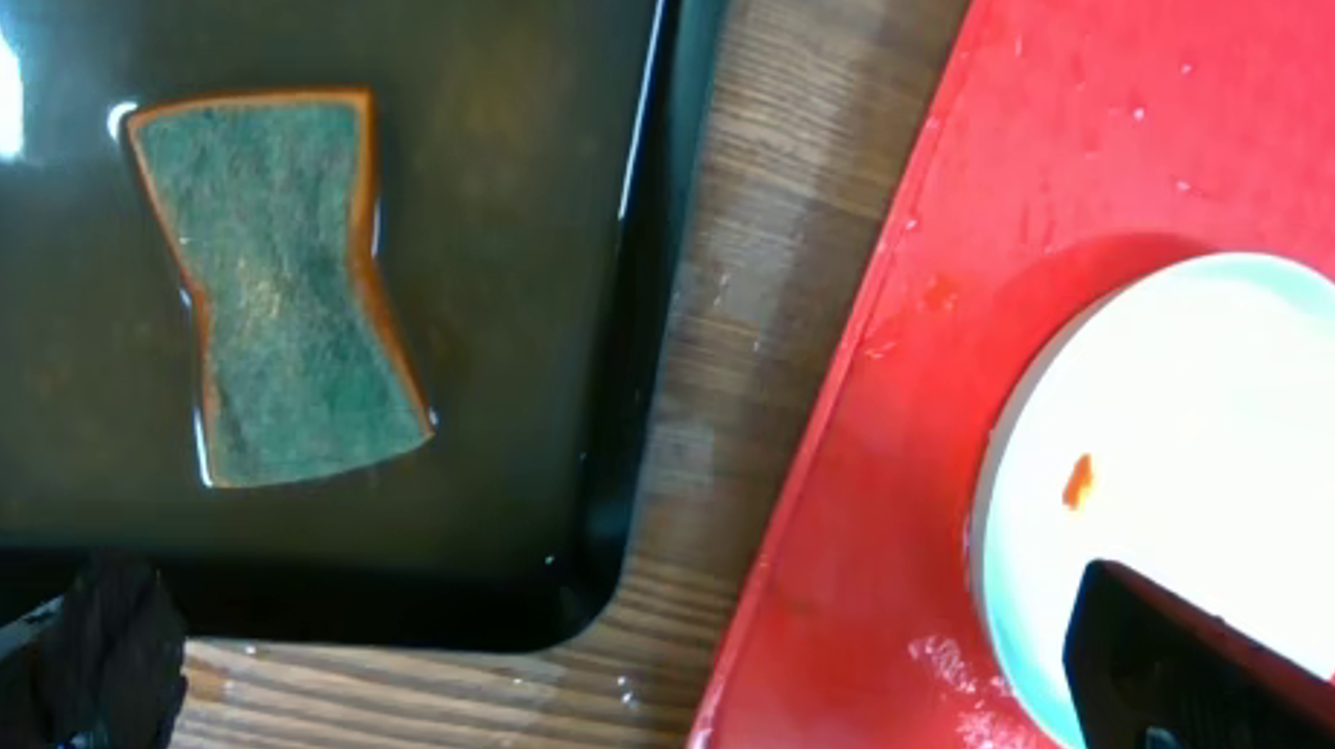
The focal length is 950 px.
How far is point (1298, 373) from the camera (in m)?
0.343
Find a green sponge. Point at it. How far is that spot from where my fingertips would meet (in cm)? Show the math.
Where the fingertips would meet: at (613, 614), depth ≈ 9.5 cm
Green sponge: at (256, 164), depth ≈ 21.6 cm
Ahead = object depth − fingertip depth = 21.6 − 9.5 = 12.1 cm
Right of the fingertips ≈ -8.3 cm
Down from the fingertips ≈ -6.1 cm
Straight-line distance = √(ahead² + right² + down²) = √(12.1² + (-8.3)² + (-6.1)²) = 15.9 cm
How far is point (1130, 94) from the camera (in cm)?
31.3
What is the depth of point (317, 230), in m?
0.222
